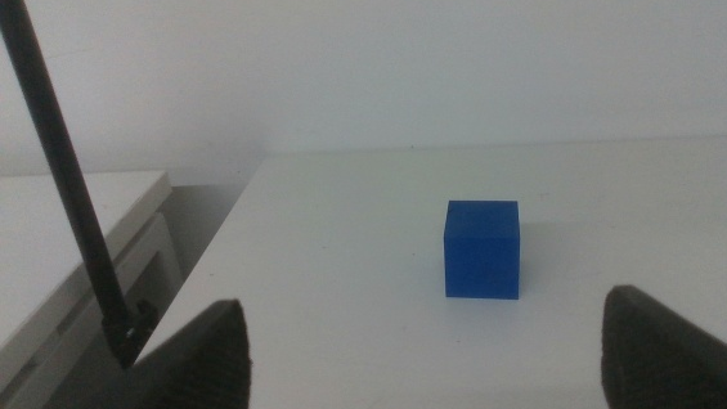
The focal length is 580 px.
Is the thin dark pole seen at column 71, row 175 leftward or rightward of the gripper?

left

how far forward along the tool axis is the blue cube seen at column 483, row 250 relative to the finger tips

24.8 centimetres

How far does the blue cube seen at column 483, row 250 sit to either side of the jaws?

right 4.4 centimetres

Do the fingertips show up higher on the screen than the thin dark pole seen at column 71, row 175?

no

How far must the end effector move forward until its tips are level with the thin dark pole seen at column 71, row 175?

29.1 centimetres

